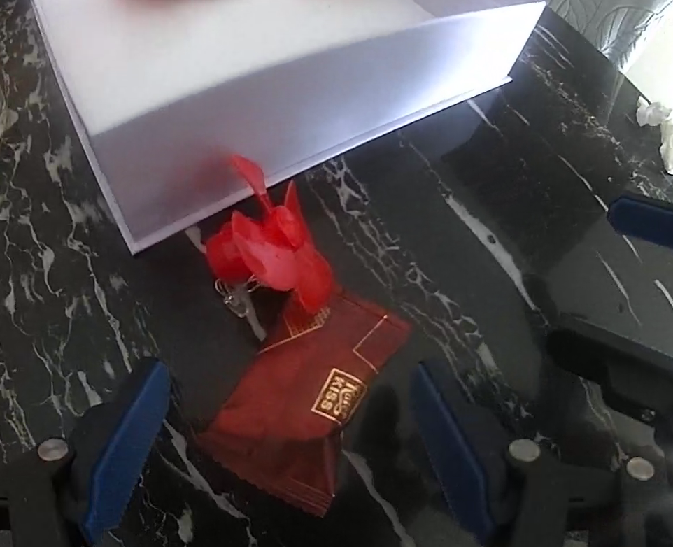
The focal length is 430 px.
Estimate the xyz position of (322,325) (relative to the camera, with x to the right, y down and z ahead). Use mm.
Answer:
(-4, 16, 135)

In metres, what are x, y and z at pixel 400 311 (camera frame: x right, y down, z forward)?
(0.022, 0.013, 0.149)

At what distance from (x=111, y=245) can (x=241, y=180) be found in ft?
0.17

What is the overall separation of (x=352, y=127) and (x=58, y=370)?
0.14 meters

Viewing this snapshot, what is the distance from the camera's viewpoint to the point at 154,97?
16.6cm

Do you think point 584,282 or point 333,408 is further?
point 584,282

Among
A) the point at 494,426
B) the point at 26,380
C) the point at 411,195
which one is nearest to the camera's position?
the point at 494,426

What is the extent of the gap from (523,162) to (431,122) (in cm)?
5.1

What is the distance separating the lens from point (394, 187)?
171 millimetres

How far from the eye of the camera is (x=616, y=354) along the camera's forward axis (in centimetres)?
9.8

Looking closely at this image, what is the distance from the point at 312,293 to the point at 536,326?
3.69 inches

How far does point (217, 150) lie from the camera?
0.12 metres

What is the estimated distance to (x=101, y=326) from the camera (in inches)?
4.94

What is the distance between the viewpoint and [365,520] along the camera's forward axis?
4.65 inches

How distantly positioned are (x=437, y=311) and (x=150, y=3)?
22.2 centimetres

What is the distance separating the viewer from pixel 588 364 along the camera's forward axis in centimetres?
10.7

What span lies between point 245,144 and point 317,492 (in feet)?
0.36

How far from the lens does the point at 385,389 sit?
0.14 metres

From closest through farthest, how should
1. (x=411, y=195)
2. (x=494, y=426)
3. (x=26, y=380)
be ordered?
1. (x=494, y=426)
2. (x=26, y=380)
3. (x=411, y=195)

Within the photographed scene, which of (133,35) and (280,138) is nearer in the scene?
(280,138)

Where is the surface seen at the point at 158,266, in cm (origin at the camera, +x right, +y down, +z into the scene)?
(-6.1, -0.2, 13.8)

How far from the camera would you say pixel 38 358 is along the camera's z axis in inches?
4.56

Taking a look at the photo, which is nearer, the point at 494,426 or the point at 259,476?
the point at 494,426
